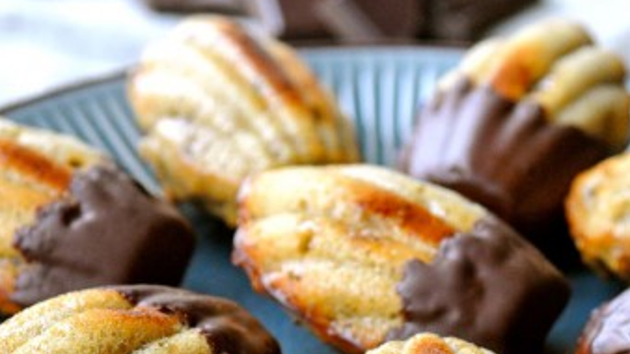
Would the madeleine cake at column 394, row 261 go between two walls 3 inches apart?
yes

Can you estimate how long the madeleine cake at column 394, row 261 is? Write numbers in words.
three inches

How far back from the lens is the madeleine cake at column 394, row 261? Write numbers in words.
nineteen inches

